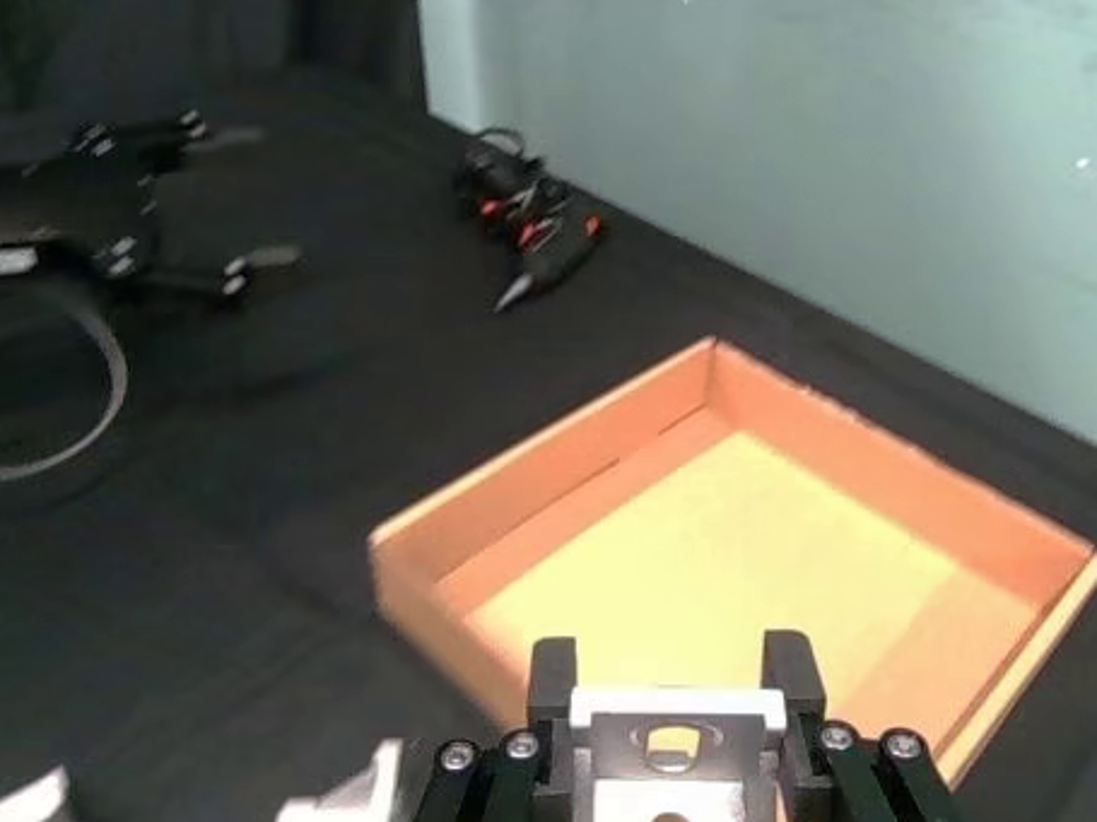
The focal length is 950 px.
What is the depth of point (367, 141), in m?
0.74
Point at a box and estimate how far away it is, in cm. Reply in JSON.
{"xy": [710, 507], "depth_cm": 42.9}
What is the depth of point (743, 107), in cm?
90.8
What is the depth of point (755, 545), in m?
0.41
